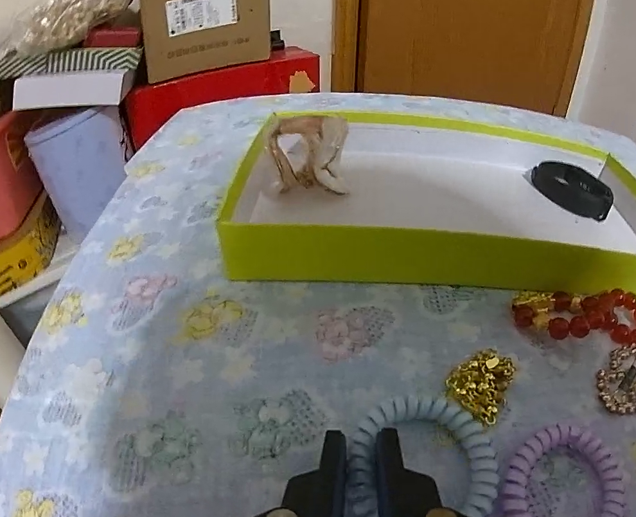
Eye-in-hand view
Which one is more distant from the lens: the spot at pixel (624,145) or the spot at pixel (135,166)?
the spot at pixel (624,145)

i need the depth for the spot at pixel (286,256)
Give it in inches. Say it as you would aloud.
seven inches

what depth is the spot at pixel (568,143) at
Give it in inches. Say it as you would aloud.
eleven inches

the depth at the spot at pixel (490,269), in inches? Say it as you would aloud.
seven inches

